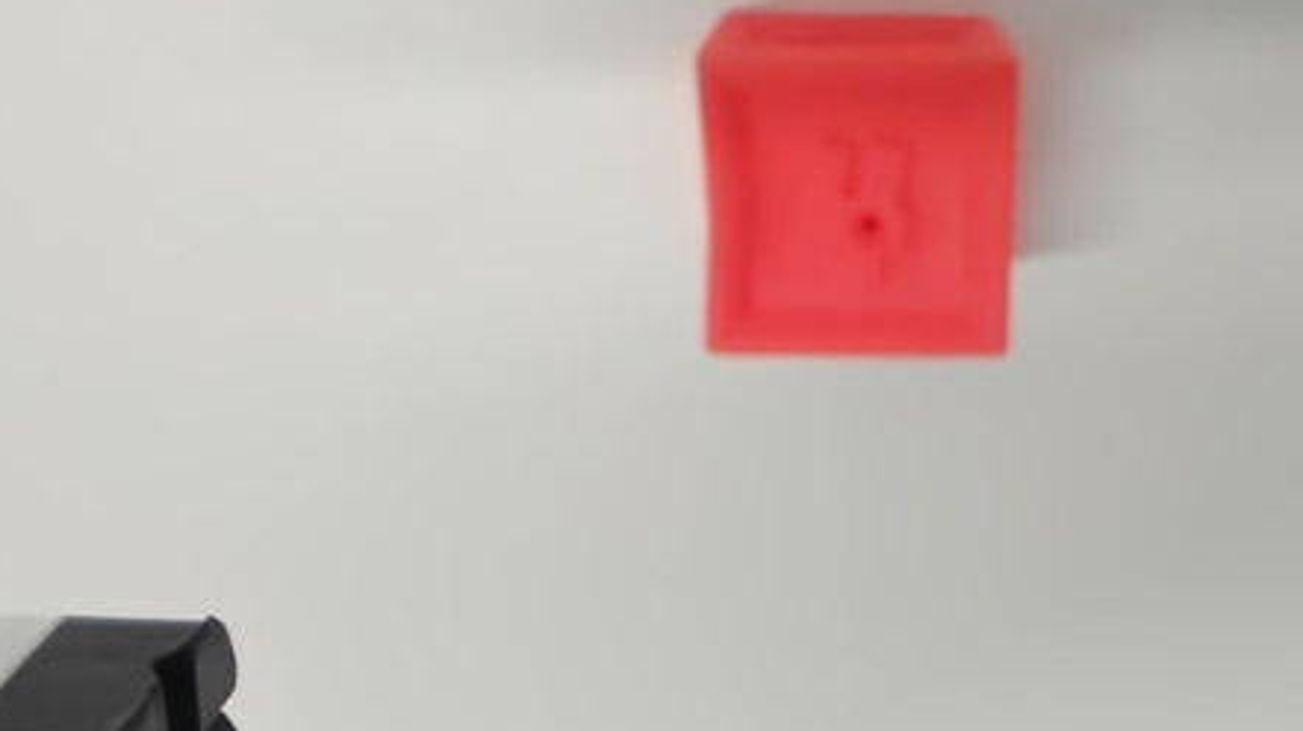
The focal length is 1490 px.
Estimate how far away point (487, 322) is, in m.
0.316
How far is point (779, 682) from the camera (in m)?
0.341
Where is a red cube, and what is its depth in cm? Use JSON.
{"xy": [859, 134], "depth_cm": 25.1}
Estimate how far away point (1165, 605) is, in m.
0.334
